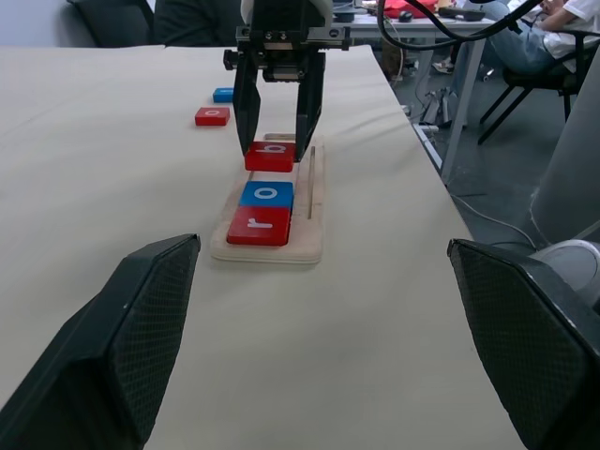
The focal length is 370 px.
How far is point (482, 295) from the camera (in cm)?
8.4
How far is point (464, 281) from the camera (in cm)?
9.5
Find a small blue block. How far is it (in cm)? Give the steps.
Pixel: (269, 194)
Endpoints: (243, 192), (292, 196)
Size in the image = sqrt((292 - 243)^2 + (196 - 192)^2) = 49 px
Physical size: about 2.9 cm
Depth = focal length * physical size / size in the image = 370 * 2.9 / 49 = 21.9 cm
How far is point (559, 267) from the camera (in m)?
0.351
